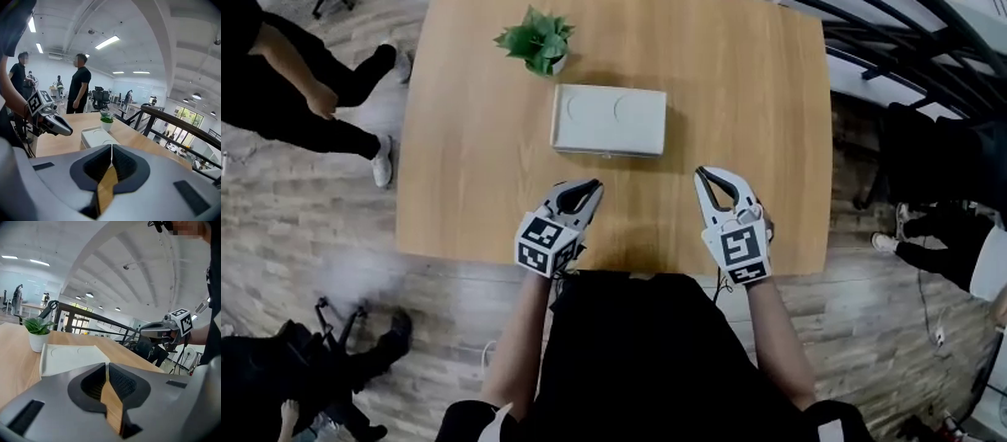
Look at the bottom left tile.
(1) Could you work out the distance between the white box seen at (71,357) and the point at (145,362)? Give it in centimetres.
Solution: Just about 63.4 cm.
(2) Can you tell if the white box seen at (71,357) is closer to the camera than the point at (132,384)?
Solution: No.
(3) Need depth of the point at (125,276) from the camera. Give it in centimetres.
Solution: That's 330.5 cm.
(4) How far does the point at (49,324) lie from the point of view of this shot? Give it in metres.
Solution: It's roughly 0.223 m from the lens.
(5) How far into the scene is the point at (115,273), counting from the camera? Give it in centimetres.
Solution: The point at (115,273) sits about 300.9 cm away.
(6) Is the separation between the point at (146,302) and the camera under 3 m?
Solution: No.
